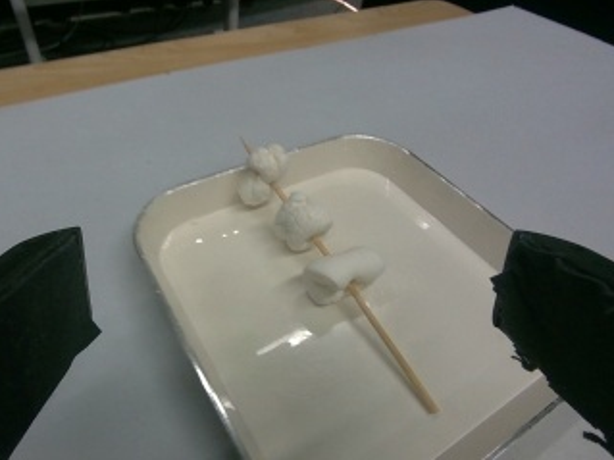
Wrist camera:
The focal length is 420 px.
Find the true width of the marshmallow seen at column 301, row 218. [cm] Return JSON.
Answer:
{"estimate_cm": 2.0}
What distance separates the white tray seen at column 316, row 401 from the camera? [cm] Return JSON.
Answer:
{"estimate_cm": 14.7}
Depth to the marshmallow seen at column 301, row 218, please. [cm] Return JSON.
Answer:
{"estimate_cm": 18.3}
